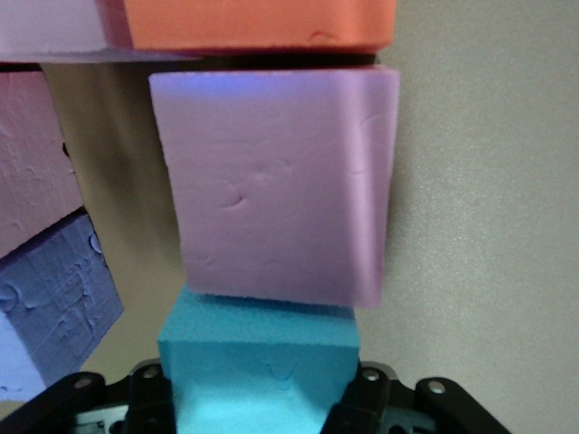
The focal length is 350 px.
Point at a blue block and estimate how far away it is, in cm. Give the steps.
Position in the image: (262, 363)
Edge pixels: (161, 359), (358, 359)
Span in the image = 358 − 161 = 197 px
Real span ≈ 5.9 cm
Distance from the camera = focal length × real span ÷ span in the image = 350 × 5.9 ÷ 197 = 10.5 cm
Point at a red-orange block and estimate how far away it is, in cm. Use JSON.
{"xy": [253, 23], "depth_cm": 7.5}
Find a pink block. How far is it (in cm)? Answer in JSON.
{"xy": [280, 180], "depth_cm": 8.8}
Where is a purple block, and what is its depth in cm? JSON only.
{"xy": [51, 306], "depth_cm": 14.8}
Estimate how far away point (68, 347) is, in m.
0.156
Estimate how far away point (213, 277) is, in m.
0.104
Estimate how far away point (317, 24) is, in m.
0.073
